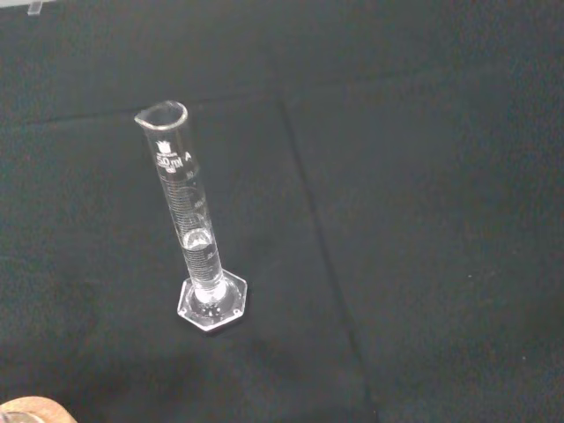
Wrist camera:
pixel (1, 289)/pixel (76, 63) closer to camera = Pixel (1, 289)
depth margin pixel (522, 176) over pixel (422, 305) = 4.0 inches
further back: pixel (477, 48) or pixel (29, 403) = Pixel (477, 48)
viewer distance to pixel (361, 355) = 16.7 inches
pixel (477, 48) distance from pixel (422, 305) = 16.9 inches
